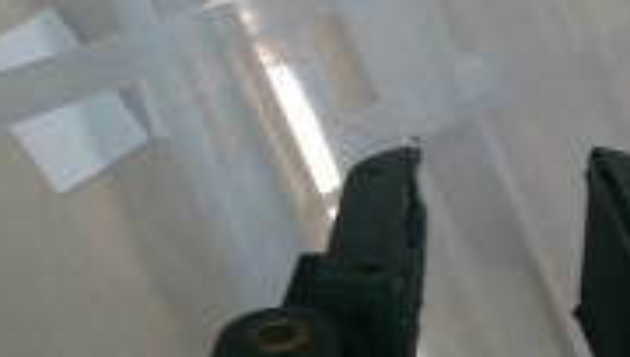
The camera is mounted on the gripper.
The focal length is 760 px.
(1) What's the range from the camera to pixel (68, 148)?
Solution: About 25.1 cm.
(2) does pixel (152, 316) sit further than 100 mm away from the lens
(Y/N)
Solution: Y
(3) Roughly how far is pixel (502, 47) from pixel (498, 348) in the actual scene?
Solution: Approximately 11.3 cm.
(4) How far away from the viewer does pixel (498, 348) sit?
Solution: Estimated at 26.1 cm.
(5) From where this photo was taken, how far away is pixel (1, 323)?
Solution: Roughly 24.1 cm from the viewpoint.
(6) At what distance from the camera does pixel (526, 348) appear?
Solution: The depth is 26.3 cm.
